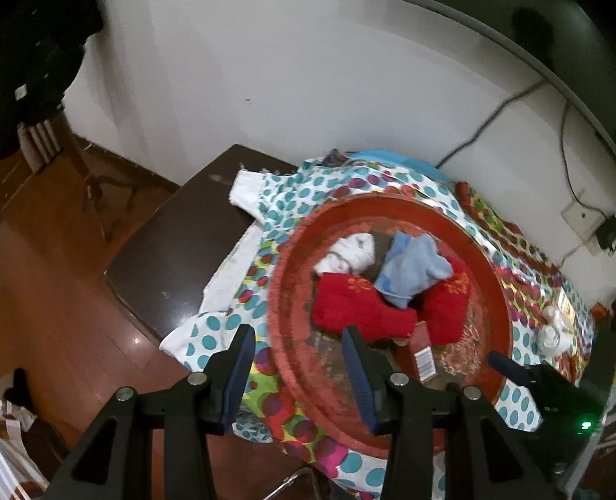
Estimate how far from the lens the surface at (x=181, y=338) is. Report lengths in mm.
350 mm

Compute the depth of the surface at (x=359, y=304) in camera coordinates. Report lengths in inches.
9.0 in

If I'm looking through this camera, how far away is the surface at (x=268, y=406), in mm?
208 mm

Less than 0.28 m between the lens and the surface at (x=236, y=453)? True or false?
false

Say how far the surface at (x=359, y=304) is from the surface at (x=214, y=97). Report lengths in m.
0.639 m

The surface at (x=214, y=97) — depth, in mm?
553 mm

